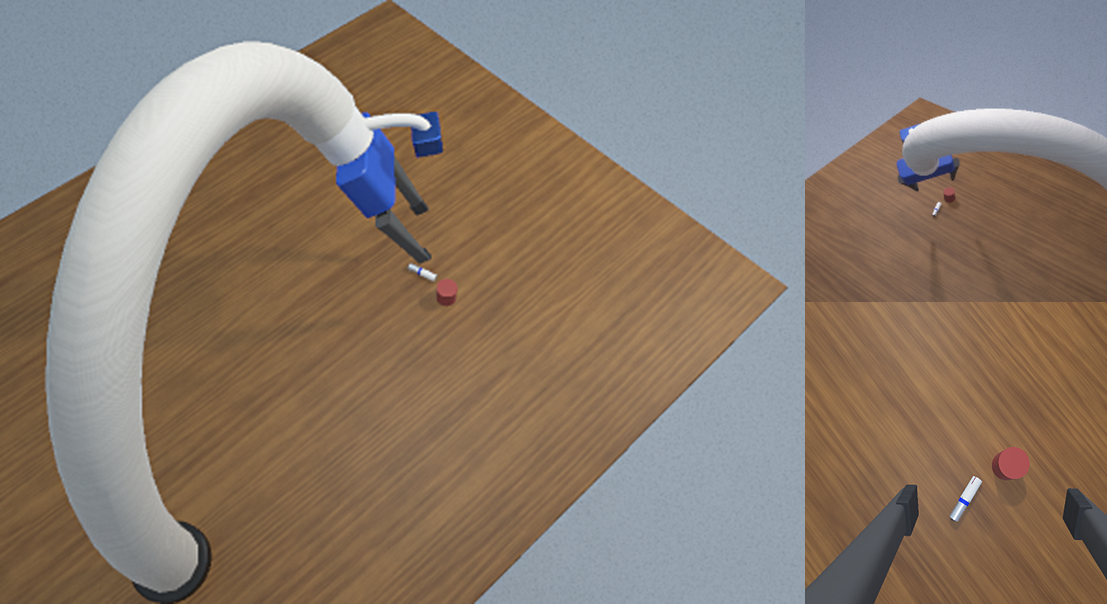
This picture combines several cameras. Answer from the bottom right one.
In the pointing direction, the distance still to close between the jaws and the cylinder is 8.5 centimeters.
The TCP must translate sideways to align with the battery, by 1.9 centimeters left.
For alignment with the cylinder, the direction of travel is right.
